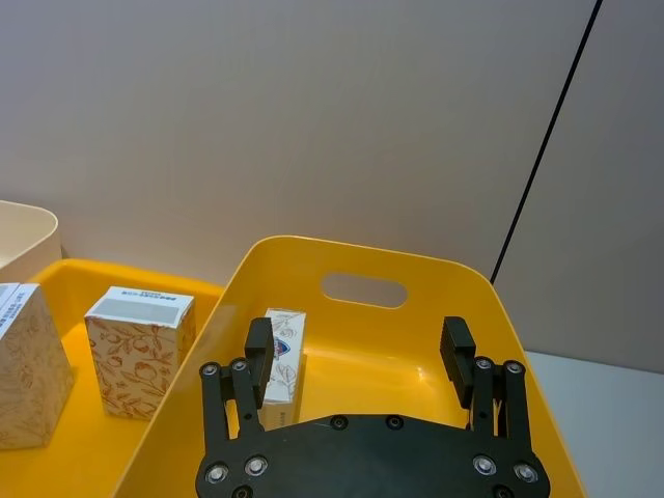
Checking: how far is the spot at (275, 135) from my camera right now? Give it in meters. 0.366m.
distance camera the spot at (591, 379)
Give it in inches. 16.6in.
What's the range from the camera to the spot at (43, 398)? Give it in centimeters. 28.1cm.
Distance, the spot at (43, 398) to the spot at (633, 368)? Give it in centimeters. 55.7cm.
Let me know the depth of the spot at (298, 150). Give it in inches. 14.6in.
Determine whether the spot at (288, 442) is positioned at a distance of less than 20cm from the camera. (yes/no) Yes.
